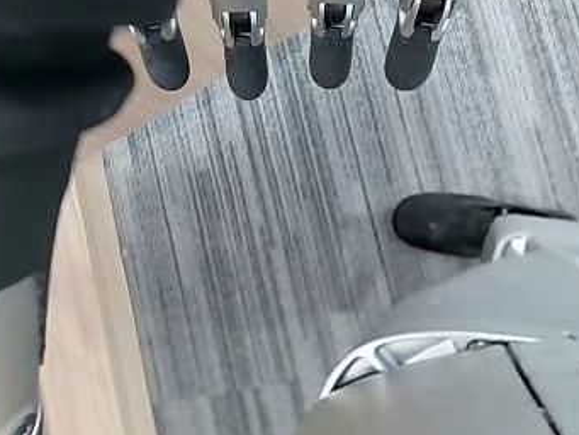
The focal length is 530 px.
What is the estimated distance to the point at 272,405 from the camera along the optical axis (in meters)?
0.660

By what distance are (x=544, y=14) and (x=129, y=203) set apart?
1.747ft

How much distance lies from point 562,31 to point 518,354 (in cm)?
55.4

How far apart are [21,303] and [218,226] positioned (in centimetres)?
62.0

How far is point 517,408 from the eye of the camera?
113 mm

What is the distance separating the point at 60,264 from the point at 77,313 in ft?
0.226

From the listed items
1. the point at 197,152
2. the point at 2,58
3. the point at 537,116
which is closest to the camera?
the point at 2,58

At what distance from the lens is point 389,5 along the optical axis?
2.079 ft

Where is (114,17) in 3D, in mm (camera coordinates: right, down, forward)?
(-20, -23, 59)

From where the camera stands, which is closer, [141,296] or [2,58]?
[2,58]

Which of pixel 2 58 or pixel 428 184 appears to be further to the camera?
pixel 428 184

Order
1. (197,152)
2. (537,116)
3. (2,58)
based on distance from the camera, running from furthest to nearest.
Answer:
(197,152) > (537,116) > (2,58)

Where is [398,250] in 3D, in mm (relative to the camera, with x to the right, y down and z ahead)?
(119, 37, 626)

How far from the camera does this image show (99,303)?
664 mm

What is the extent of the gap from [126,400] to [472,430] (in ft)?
2.080

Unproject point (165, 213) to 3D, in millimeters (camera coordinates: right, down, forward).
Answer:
(-167, -6, 704)

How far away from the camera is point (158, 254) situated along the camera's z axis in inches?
27.80

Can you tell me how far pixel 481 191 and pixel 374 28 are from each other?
22.0cm

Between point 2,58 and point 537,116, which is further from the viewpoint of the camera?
point 537,116

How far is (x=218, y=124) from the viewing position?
0.687m

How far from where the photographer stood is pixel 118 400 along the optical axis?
65.1 cm

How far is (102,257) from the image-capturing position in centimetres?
68.2

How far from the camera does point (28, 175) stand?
0.189 feet
